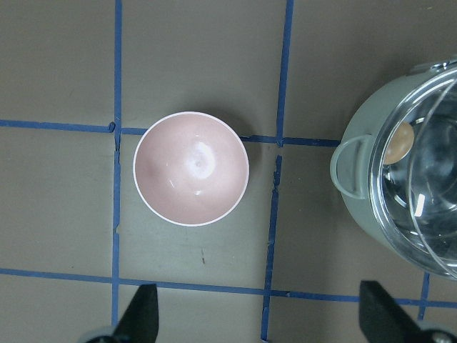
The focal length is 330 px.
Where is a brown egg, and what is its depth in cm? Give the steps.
Pixel: (402, 141)
Edge pixels: (390, 163), (409, 125)
Apparent size = √((409 − 390)² + (163 − 125)²) = 42 px
Physical size ≈ 5.2 cm
Depth = focal length × physical size ÷ apparent size = 330 × 5.2 ÷ 42 = 40.9 cm
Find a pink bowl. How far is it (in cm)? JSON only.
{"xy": [191, 163], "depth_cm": 48.2}
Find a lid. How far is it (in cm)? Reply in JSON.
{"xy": [432, 166], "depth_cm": 43.7}
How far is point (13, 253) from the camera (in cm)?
52.1
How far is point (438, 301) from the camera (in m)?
0.505
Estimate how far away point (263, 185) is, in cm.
49.0
